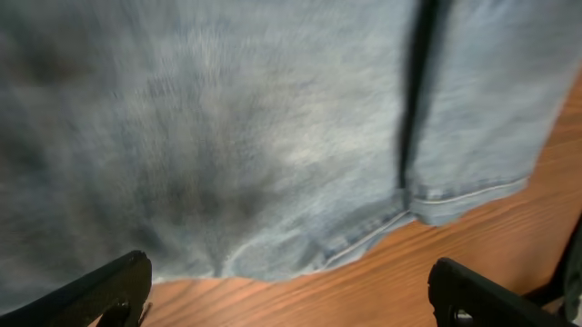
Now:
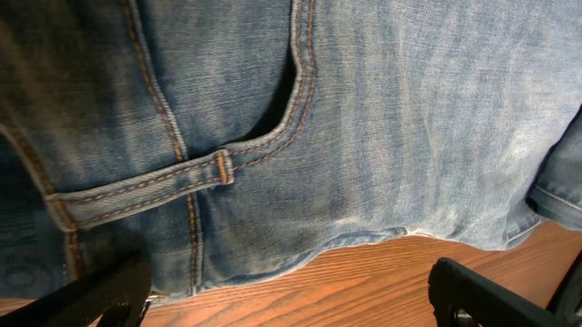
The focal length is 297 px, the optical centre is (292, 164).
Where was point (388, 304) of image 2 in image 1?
[388, 266]
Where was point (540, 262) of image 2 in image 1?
[542, 218]
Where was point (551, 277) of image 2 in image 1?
[557, 232]
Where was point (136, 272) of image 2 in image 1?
on the gripper
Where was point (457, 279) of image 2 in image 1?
on the gripper
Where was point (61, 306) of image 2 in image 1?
on the gripper
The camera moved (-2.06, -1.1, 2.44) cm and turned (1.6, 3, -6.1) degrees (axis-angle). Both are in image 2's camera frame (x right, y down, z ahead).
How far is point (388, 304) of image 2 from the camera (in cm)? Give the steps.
Same point in image 1: (388, 266)
Lens distortion: small
With the camera's turn undone = (388, 266) rotated by (-1.6, -3, 6.1) degrees = (360, 283)
Parallax in x = 360 - 388 = -28 px
Pixels from centre = 360 - 292 = 68 px
Depth = (focal length * move right - pixels from centre * move ahead) / parallax = (297 * (-2.06) - 68 * 2.44) / (-28) = (-611.82 - 165.92) / (-28) = -777.74 / (-28) = 27.8 cm
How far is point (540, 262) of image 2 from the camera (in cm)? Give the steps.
Same point in image 1: (542, 218)
Lens distortion: small
With the camera's turn undone = (542, 218) rotated by (-1.6, -3, 6.1) degrees = (511, 249)
Parallax in x = 511 - 540 = -29 px
Pixels from centre = 511 - 292 = 219 px
Depth = (focal length * move right - pixels from centre * move ahead) / parallax = (297 * (-2.06) - 219 * 2.44) / (-29) = (-611.82 - 534.36) / (-29) = -1146.18 / (-29) = 39.5 cm
